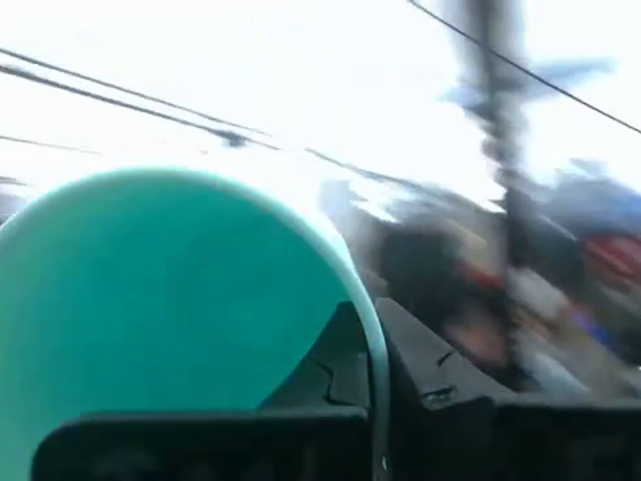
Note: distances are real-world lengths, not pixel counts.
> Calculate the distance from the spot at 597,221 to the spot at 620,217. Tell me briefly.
Best guess: 0.12 meters.
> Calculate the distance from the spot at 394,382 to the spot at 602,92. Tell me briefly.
Best guess: 2.40 meters.
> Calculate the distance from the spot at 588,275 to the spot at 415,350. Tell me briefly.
Best guess: 2.50 meters.
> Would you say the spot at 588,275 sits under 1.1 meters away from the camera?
No.
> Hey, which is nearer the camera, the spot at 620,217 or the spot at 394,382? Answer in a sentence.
The spot at 394,382 is nearer.
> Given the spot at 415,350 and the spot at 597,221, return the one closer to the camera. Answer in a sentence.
It looks like the spot at 415,350 is nearer.
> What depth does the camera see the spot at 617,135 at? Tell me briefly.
Approximately 2.07 meters.
